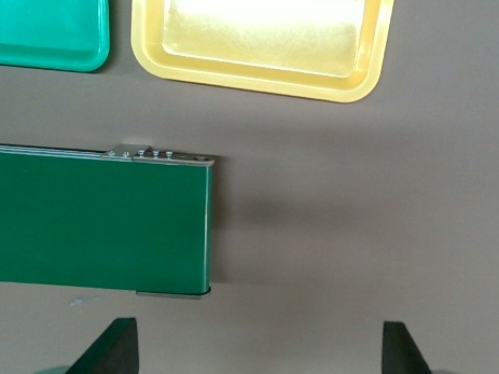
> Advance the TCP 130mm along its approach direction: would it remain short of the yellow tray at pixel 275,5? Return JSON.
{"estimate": true}
